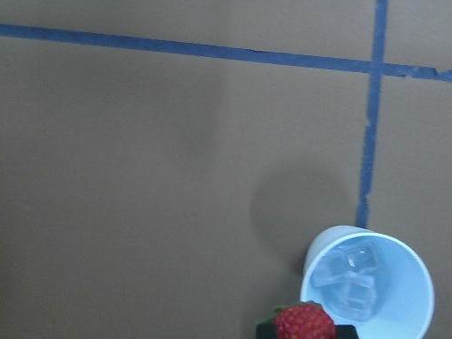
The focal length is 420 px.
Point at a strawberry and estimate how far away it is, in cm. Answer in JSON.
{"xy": [304, 320], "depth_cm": 16.4}
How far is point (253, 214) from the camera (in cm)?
32.4
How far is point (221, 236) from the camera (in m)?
0.32
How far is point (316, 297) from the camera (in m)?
0.30
